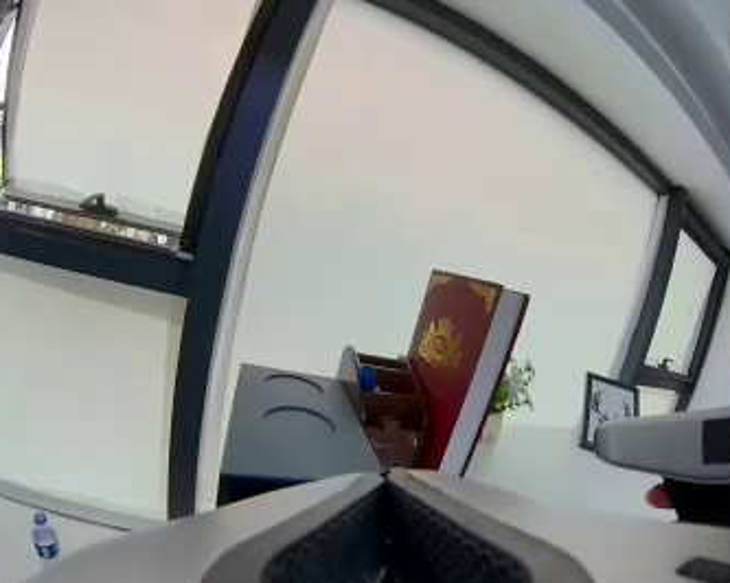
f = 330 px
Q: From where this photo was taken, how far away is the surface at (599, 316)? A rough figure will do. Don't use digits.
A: One hundred seventeen centimetres
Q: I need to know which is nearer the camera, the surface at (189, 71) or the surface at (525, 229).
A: The surface at (189, 71)
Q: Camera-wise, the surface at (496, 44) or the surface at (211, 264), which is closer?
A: The surface at (211, 264)
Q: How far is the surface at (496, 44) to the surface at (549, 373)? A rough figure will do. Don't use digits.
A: One hundred thirteen centimetres
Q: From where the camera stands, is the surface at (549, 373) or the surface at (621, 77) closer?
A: The surface at (621, 77)
